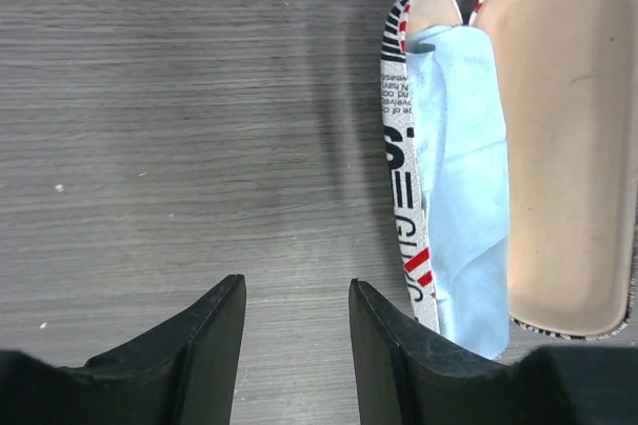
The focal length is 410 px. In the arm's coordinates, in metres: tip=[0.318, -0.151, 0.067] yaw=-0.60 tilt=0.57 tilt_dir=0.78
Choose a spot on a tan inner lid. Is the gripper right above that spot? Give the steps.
Tan inner lid: at (564, 43)
Going straight down, the gripper lands at: (283, 239)
Gap right in the picture ~ 0.099 m
Gap up in the picture ~ 0.085 m
Picture right, in the arm's axes = (cos(yaw), sin(yaw)) = (cos(-0.60), sin(-0.60)) = (0.825, -0.565)
Picture up, in the arm's axes = (-sin(yaw), cos(yaw)) = (0.565, 0.825)
Move = gap right * picture right + gap up * picture up = 0.099 * (0.825, -0.565) + 0.085 * (0.565, 0.825) = (0.130, 0.014) m
New position = tip + move = (0.318, -0.151) + (0.130, 0.014) = (0.448, -0.137) m
Length of the move = sqrt(0.130**2 + 0.014**2) = 0.131 m
Lined up (within 0.02 m)? 0.131 >= 0.02, so no
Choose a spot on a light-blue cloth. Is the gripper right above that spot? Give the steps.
Light-blue cloth: at (456, 108)
Going straight down, the gripper lands at: (283, 239)
Gap right in the picture ~ 0.069 m
Gap up in the picture ~ 0.062 m
Picture right, in the arm's axes = (cos(yaw), sin(yaw)) = (cos(-0.60), sin(-0.60)) = (0.825, -0.565)
Picture up, in the arm's axes = (-sin(yaw), cos(yaw)) = (0.565, 0.825)
Move = gap right * picture right + gap up * picture up = 0.069 * (0.825, -0.565) + 0.062 * (0.565, 0.825) = (0.092, 0.012) m
New position = tip + move = (0.318, -0.151) + (0.092, 0.012) = (0.410, -0.139) m
Length of the move = sqrt(0.092**2 + 0.012**2) = 0.093 m
Lined up (within 0.02 m)? 0.093 >= 0.02, so no
